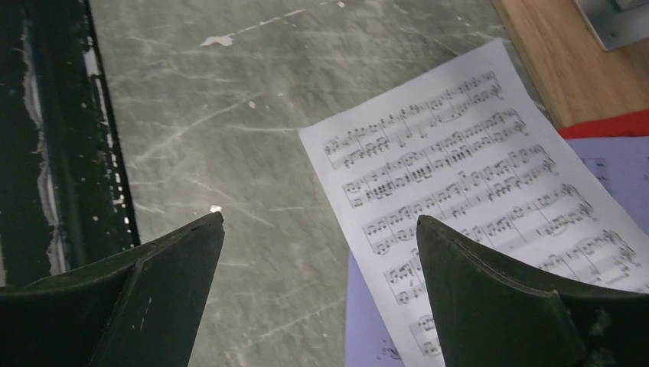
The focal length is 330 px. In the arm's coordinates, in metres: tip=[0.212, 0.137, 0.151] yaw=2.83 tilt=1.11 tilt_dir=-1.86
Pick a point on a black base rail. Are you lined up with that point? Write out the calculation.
Black base rail: pixel (61, 152)
Going straight down, the gripper lands at: (332, 243)
Error right in the picture ≈ -0.263 m
Error up in the picture ≈ 0.088 m
Picture right, in the arm's axes = (cos(yaw), sin(yaw)) = (cos(2.83), sin(2.83)) = (-0.952, 0.307)
Picture up, in the arm's axes = (-sin(yaw), cos(yaw)) = (-0.307, -0.952)
Move = error right × picture right + error up × picture up = -0.263 × (-0.952, 0.307) + 0.088 × (-0.307, -0.952) = (0.223, -0.165) m
Target = tip + move = (0.212, 0.137) + (0.223, -0.165) = (0.435, -0.028) m
Length of the move = √(0.223² + (-0.165)²) = 0.277 m
Lined up (within 0.02 m)? 0.277 ≥ 0.02, so no
